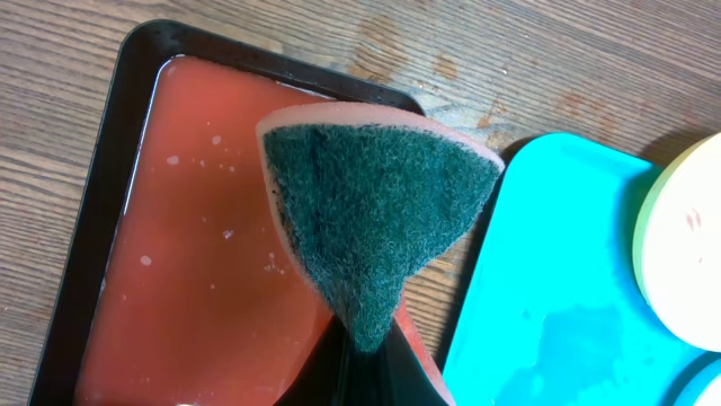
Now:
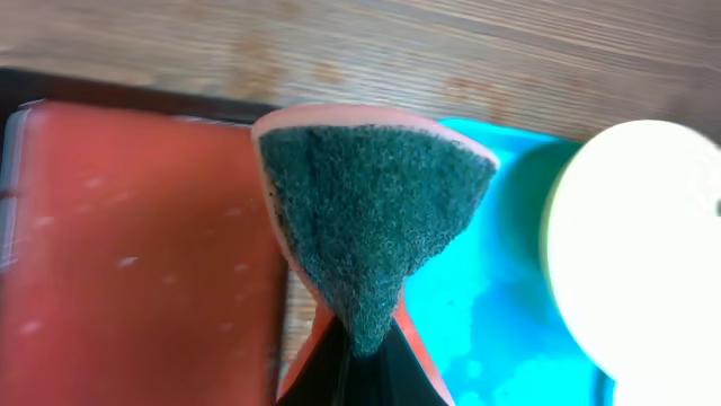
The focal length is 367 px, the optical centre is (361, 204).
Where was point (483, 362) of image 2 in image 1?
[547, 379]
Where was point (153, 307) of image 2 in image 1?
[251, 268]
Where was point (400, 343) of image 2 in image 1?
on the gripper
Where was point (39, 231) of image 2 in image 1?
[162, 179]
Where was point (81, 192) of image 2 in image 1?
[204, 148]
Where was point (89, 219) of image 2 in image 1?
[207, 174]
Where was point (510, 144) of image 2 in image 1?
[614, 167]
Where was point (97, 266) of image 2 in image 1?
[207, 221]
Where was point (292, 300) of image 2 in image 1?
hidden
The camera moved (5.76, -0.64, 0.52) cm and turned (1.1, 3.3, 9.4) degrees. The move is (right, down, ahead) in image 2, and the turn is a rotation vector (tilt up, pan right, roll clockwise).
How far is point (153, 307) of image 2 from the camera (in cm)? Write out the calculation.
In image 1: (251, 268)
Lens distortion: small
Corrected for the turn = (251, 268) rotated by (-1.1, -3.3, -9.4) degrees = (240, 296)
Parallax in x = 240 - 153 = 87 px
Pixels from centre = 240 - 361 = -121 px
Depth = (focal length * move right - pixels from centre * move ahead) / parallax = (367 * 5.76 - (-121) * 0.52) / 87 = (2113.92 - (-62.92)) / 87 = 2176.84 / 87 = 25.0 cm
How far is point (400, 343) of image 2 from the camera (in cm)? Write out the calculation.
In image 1: it moves with the camera, so can't triangulate
Depth by eye: about 7.5 cm
